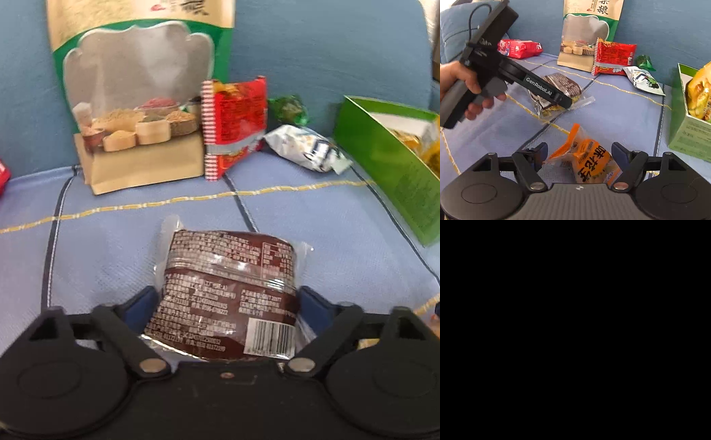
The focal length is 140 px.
Which of pixel (482, 147) and the small green candy at (644, 61) is the camera farther from?
a. pixel (482, 147)
b. the small green candy at (644, 61)
-> b. the small green candy at (644, 61)
Which of the red pack at (519, 48) and the green box at (698, 135) is the camera farther from?
a. the red pack
b. the green box
-> a. the red pack
Which of the red packet at (614, 57) and pixel (614, 140) is the camera farther from?
a. the red packet at (614, 57)
b. pixel (614, 140)
-> a. the red packet at (614, 57)
Which of pixel (578, 48) and the white packet at (643, 79) is the camera farther from?
a. pixel (578, 48)
b. the white packet at (643, 79)
-> a. pixel (578, 48)
Which of pixel (474, 126) and the tall grain pouch at (589, 28) is the camera farther from?
a. the tall grain pouch at (589, 28)
b. pixel (474, 126)
-> a. the tall grain pouch at (589, 28)
Which of pixel (515, 112) and pixel (474, 142) is the camera farther from?
a. pixel (515, 112)
b. pixel (474, 142)
-> a. pixel (515, 112)
